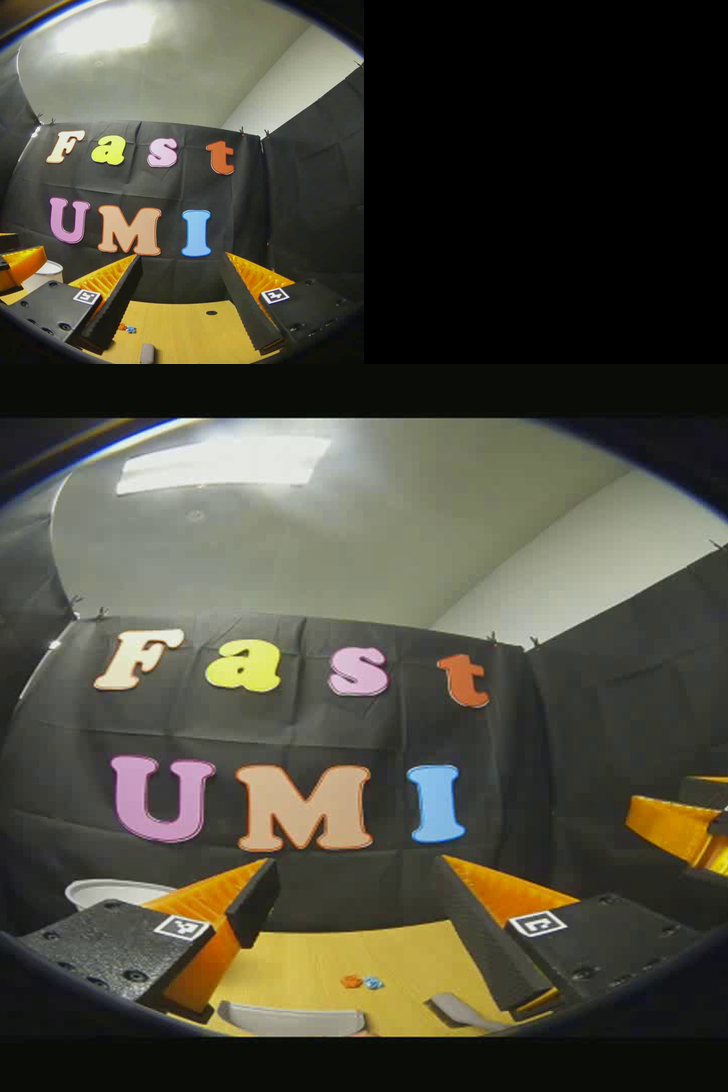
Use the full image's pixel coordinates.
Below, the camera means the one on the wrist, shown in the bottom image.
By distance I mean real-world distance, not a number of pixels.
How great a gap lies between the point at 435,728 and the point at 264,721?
52.4 cm

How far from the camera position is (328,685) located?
0.970 metres

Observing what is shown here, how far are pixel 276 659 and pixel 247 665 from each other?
0.315 ft

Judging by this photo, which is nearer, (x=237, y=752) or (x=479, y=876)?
(x=479, y=876)

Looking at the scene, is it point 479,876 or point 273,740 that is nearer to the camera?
point 479,876

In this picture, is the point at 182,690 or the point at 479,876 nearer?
the point at 479,876

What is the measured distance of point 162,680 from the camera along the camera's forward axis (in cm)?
84.6

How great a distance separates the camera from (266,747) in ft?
2.792

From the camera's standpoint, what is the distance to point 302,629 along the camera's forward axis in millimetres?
1031

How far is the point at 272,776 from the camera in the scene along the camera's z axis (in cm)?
82.3

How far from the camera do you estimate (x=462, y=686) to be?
3.482ft

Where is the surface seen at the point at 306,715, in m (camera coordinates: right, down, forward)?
(-0.166, -0.042, 0.919)

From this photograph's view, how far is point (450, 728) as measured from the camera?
100.0 cm

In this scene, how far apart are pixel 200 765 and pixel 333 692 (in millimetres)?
459

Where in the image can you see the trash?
(361, 980)

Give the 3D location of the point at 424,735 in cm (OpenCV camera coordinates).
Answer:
(18.9, 2.6, 97.3)

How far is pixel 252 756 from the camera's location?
83.2 cm

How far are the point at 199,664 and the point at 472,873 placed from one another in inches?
39.80

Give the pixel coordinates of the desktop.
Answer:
(314, 971)
